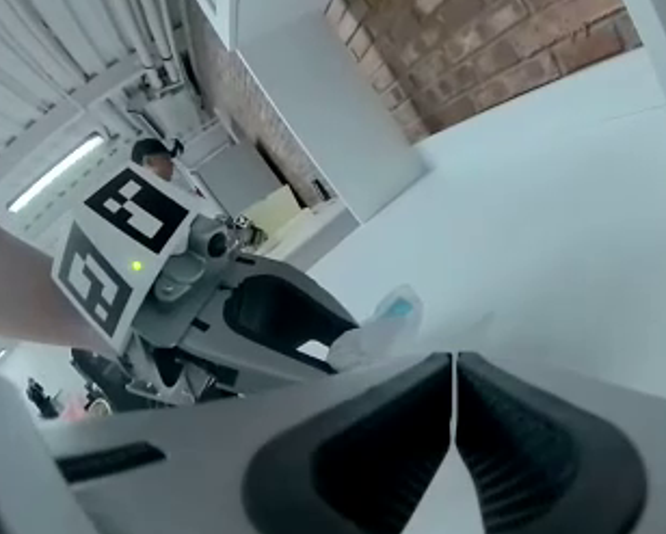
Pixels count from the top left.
Query: I'm trying to figure out if pixel (433, 256) or pixel (656, 3) is closer to the camera. Which?
Result: Pixel (656, 3), by the look of it.
Query: From where this photo was taken, how far away is pixel (537, 191)?
Result: About 314mm from the camera.
Query: How far into the scene is pixel (197, 37), counting from the camera?
Result: Depth: 2312mm.
Query: distance from camera to pixel (498, 212)?
Result: I'd estimate 348mm.
